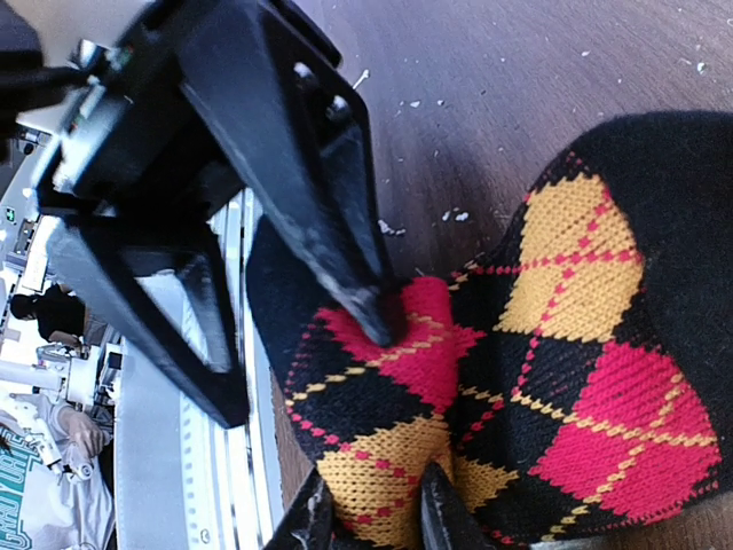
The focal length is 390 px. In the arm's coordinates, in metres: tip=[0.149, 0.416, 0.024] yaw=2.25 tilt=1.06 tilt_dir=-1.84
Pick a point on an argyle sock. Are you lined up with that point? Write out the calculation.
Argyle sock: pixel (561, 375)
Going straight down, the gripper lands at: (431, 471)
Error right in the image ≈ 0.048 m
Error up in the image ≈ 0.023 m
Image right, in the arm's axes = (cos(yaw), sin(yaw)) = (cos(2.25), sin(2.25)) = (-0.628, 0.778)
Image up, in the arm's axes = (-sin(yaw), cos(yaw)) = (-0.778, -0.628)
Move = error right × image right + error up × image up = 0.048 × (-0.628, 0.778) + 0.023 × (-0.778, -0.628) = (-0.048, 0.023) m
Goal = tip + move = (0.149, 0.416) + (-0.048, 0.023) = (0.101, 0.439) m
Length of the move = √((-0.048)² + 0.023²) = 0.053 m
Lined up (within 0.02 m)? 0.053 ≥ 0.02, so no
